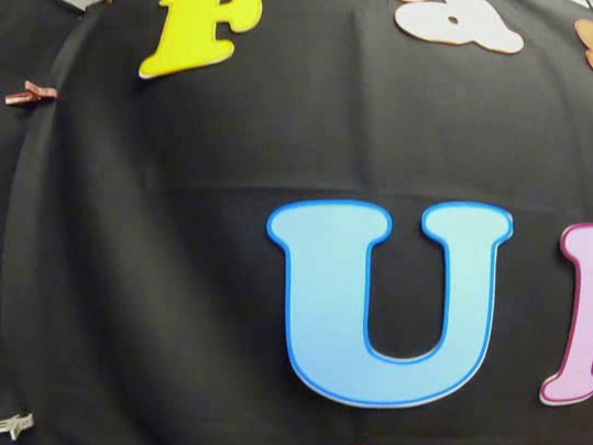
Seen from the camera, point (515, 270) lies at a depth of 40.8 cm.
Seen from the camera, point (122, 364) lies at a depth of 45.7 cm.
Seen from the camera, point (182, 425) lies at a depth of 41.9 cm.
